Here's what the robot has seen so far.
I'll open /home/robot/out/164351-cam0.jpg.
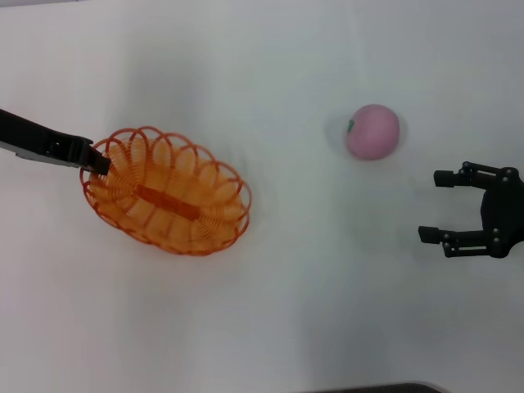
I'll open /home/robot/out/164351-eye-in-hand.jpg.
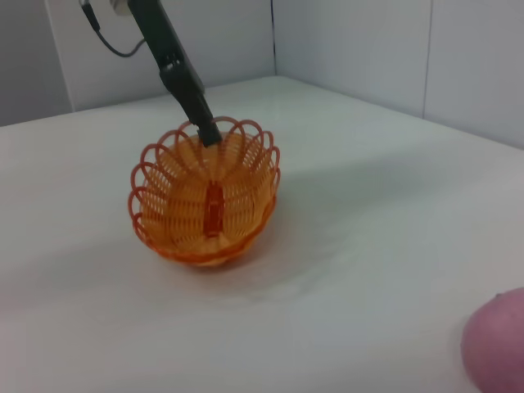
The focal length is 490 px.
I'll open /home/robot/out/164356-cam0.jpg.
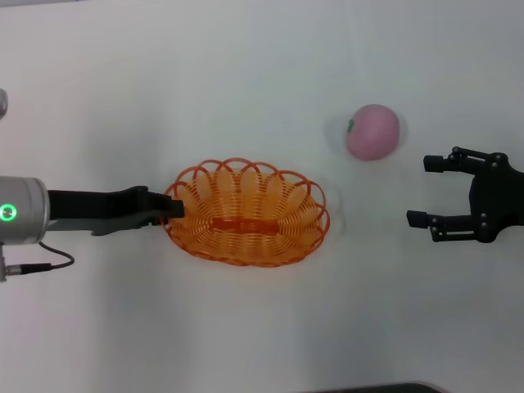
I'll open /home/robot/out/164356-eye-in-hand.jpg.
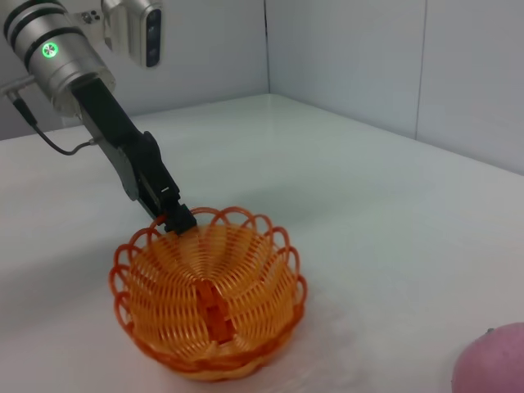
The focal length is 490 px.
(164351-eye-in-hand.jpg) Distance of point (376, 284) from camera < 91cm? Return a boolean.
True
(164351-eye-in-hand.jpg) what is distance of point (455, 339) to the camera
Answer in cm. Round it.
Its depth is about 31cm.
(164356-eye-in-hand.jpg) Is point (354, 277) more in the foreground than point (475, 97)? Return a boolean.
True
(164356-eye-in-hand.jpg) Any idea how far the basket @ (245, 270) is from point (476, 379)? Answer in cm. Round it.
Roughly 18cm in a straight line.
